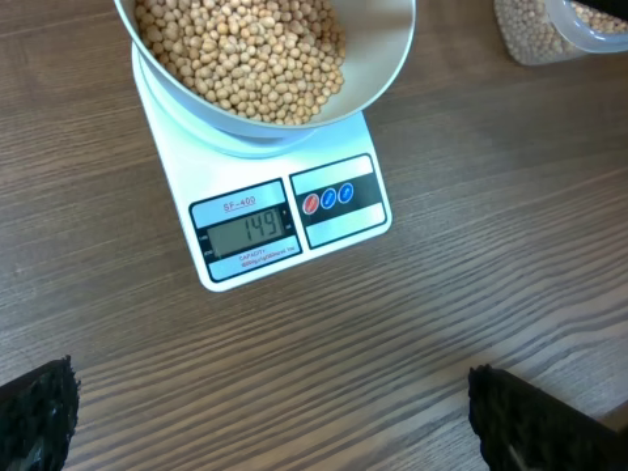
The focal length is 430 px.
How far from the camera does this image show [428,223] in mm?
359

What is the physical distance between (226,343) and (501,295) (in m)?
0.239

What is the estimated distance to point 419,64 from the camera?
37.4 cm

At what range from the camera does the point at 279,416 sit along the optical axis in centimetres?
29.9

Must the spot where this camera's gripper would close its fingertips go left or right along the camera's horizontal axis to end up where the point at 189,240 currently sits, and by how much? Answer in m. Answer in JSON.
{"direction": "left", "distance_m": 0.075}

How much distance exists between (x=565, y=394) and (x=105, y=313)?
1.279 ft

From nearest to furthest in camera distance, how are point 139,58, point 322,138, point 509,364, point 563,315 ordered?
1. point 139,58
2. point 322,138
3. point 509,364
4. point 563,315

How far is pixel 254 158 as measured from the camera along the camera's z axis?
288mm

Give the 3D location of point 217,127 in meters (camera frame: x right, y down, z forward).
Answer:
(-0.056, -0.063, 0.245)

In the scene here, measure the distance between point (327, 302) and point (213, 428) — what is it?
0.118 metres

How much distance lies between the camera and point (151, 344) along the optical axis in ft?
0.902

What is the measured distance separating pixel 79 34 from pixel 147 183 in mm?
113

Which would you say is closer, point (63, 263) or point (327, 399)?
point (63, 263)

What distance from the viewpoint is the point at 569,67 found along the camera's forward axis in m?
0.436

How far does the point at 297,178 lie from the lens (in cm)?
30.1

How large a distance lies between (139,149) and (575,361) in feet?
1.349

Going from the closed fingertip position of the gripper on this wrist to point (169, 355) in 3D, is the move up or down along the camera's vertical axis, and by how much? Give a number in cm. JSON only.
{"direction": "down", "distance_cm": 4.6}

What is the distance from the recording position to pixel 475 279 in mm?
369

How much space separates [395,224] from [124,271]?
0.682 ft

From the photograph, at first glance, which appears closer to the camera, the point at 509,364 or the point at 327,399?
the point at 327,399

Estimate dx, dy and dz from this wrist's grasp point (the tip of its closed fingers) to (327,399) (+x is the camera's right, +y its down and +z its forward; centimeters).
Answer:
(1.7, 8.7, 21.8)

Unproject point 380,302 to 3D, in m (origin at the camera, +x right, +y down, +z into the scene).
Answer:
(0.051, 0.053, 0.336)

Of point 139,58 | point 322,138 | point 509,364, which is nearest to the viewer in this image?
point 139,58

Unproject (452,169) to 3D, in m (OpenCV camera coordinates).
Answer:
(0.118, -0.057, 0.374)

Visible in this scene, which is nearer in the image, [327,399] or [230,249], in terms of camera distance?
[230,249]

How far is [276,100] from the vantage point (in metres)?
0.262

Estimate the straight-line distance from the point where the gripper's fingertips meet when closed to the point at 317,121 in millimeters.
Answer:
203
